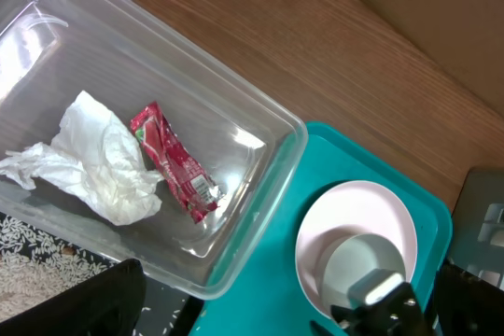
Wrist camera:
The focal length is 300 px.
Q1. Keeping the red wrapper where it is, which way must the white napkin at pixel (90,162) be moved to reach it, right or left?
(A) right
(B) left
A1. A

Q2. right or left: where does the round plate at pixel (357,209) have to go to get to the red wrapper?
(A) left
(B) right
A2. A

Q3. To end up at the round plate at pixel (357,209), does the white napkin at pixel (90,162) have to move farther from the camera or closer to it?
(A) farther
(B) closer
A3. A

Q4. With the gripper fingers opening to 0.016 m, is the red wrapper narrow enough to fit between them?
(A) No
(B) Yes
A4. A

